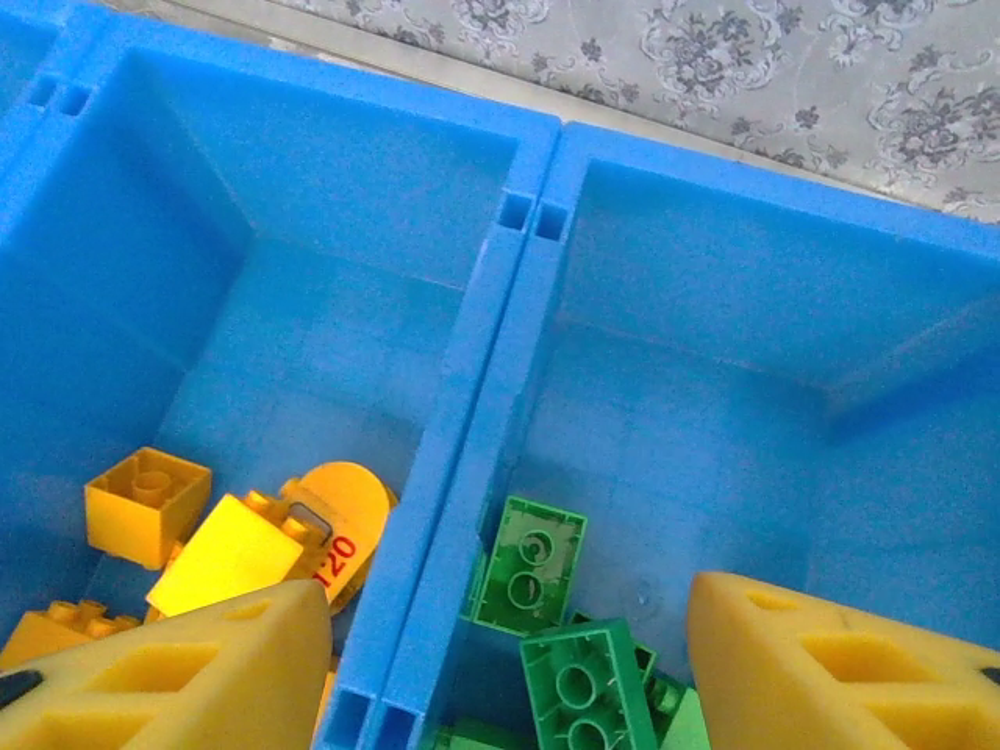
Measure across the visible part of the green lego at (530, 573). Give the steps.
True span ≈ 4.8 cm
Edges: (513, 633), (549, 507)
Apparent span = √((549 - 513)² + (633 - 507)²) = 131 px
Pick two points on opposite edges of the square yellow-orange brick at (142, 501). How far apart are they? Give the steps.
True span ≈ 4.2 cm
Edges: (122, 557), (162, 451)
Apparent span = √((162 - 122)² + (557 - 451)²) = 113 px
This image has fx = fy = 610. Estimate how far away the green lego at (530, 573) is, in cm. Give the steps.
Distance from the camera = focal length · true span / apparent span = 610 · 4.8 / 131 = 22.4 cm
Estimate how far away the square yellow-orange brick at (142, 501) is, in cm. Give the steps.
Distance from the camera = focal length · true span / apparent span = 610 · 4.2 / 113 = 22.7 cm
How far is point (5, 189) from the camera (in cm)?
17.7
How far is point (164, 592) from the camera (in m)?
0.183
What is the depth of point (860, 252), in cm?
18.7
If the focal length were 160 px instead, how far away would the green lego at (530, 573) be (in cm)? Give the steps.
Distance from the camera = focal length · true span / apparent span = 160 · 4.8 / 131 = 5.9 cm
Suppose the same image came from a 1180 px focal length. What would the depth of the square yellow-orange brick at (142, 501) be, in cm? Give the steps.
Distance from the camera = focal length · true span / apparent span = 1180 · 4.2 / 113 = 43.9 cm
